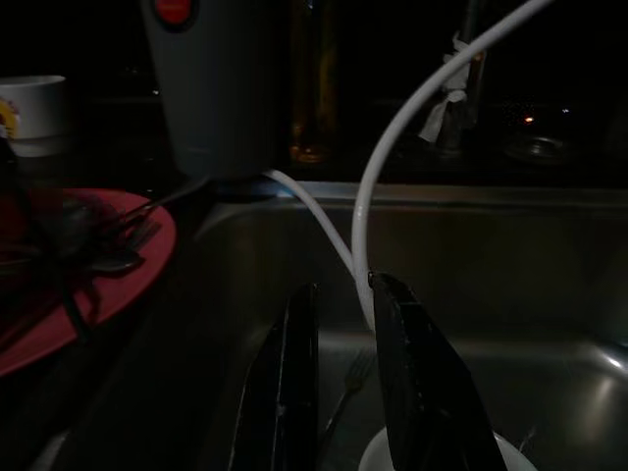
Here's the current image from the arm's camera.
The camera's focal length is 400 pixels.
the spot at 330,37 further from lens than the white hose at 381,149 yep
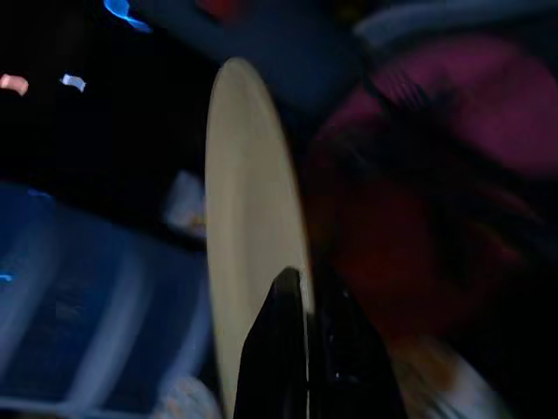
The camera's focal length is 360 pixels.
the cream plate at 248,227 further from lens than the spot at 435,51 nope
